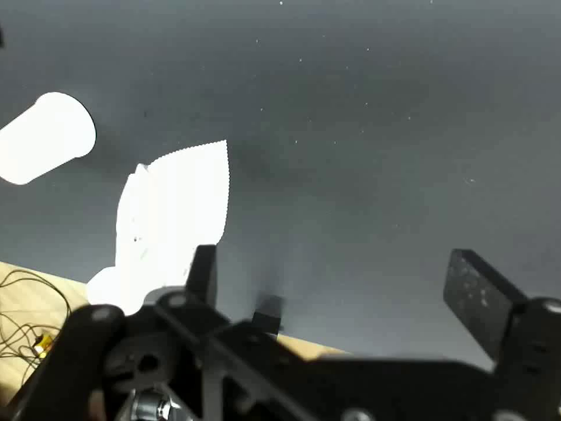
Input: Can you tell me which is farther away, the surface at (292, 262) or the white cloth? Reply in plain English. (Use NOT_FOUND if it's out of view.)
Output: Between the surface at (292, 262) and the white cloth, the more distant from the lens is the surface at (292, 262).
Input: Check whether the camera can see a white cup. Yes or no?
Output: Yes
